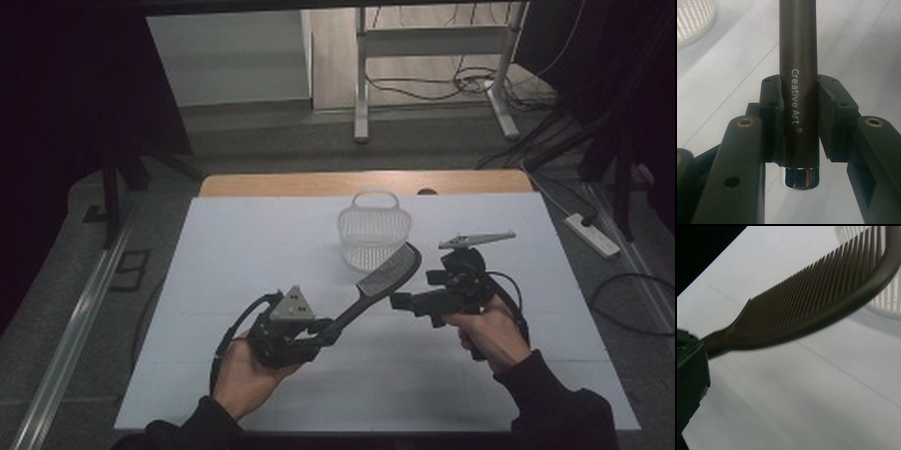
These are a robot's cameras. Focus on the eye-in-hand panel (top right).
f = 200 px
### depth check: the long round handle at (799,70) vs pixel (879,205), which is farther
The long round handle at (799,70).

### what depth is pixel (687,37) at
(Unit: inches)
Approximately 9.6 in.

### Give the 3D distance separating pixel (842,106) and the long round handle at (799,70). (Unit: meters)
Approximately 0.025 m.

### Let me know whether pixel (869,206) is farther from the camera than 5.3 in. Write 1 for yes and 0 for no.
0

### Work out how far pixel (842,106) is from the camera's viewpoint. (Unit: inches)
Approximately 3.2 in.

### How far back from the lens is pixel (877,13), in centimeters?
Approximately 30.5 cm.

